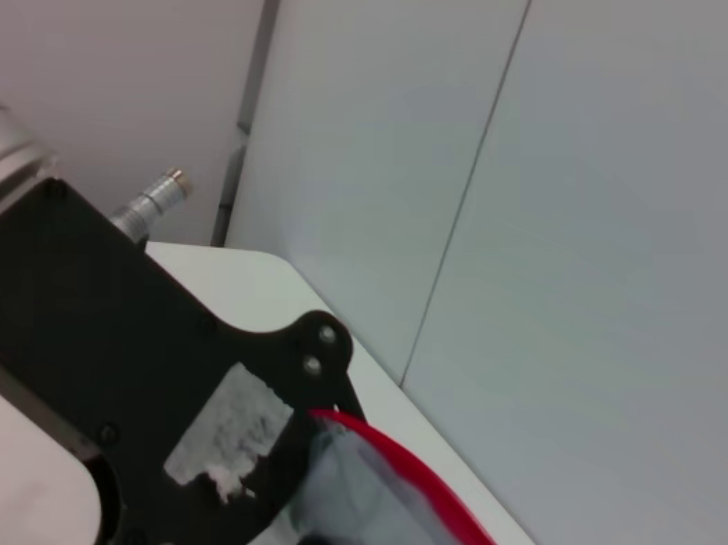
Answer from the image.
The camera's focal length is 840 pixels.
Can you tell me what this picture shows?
A black mechanical part with screws and a worn pale patch sits in front of a white surface and plain grey panels, with a red-edged, greyish translucent piece at the bottom.
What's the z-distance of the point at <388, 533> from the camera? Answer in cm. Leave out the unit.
11.7
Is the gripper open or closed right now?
I can't tell from this view, because the jaws aren't clearly visible.
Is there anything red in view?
Yes, a curved red edge.
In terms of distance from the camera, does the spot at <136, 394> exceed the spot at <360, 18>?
no
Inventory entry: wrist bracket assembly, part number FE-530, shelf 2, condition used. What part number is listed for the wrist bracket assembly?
The part number listed is FE-530.
